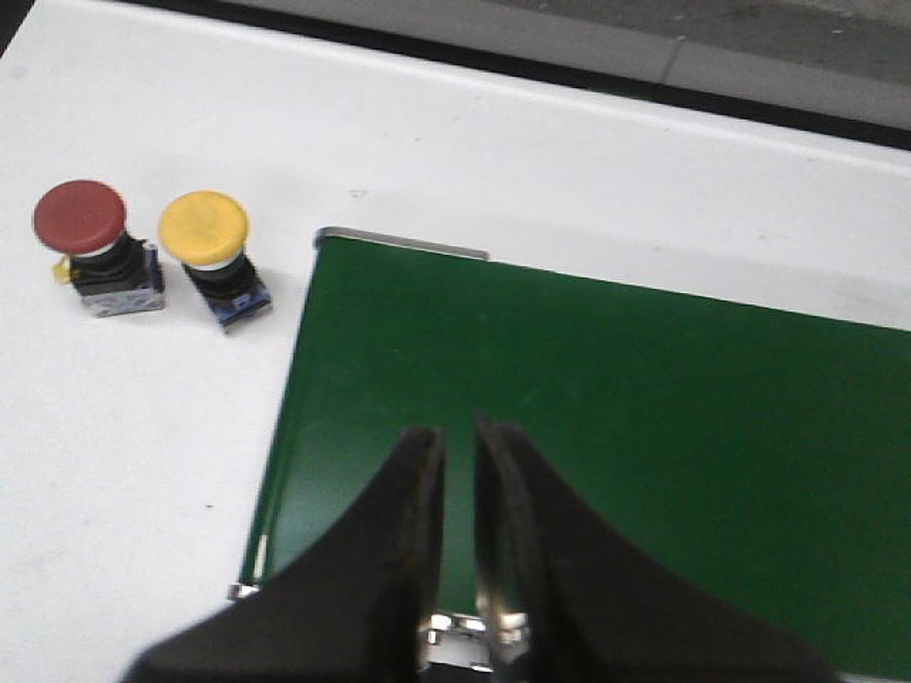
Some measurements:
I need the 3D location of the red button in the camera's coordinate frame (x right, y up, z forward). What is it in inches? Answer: [-6.5, 1.7, 12.2]
